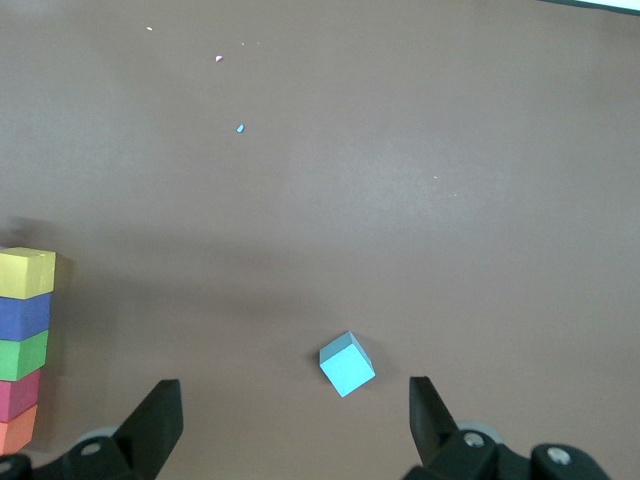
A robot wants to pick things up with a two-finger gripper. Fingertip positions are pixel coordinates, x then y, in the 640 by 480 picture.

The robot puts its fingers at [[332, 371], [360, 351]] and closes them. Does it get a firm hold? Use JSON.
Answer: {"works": false, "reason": "too_narrow"}

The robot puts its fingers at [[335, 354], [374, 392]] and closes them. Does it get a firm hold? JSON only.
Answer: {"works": false, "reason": "finger_hits_object"}

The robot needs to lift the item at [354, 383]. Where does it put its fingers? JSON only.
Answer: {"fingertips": [[324, 376], [368, 347]]}

